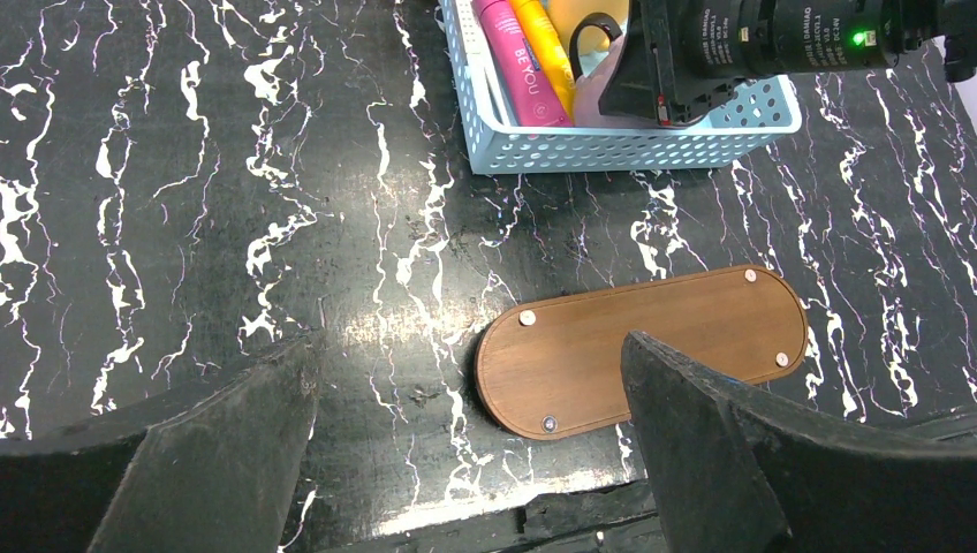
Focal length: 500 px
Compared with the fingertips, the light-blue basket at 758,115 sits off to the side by 26.3 cm to the right.
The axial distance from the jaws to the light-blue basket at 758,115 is 33.2 cm.
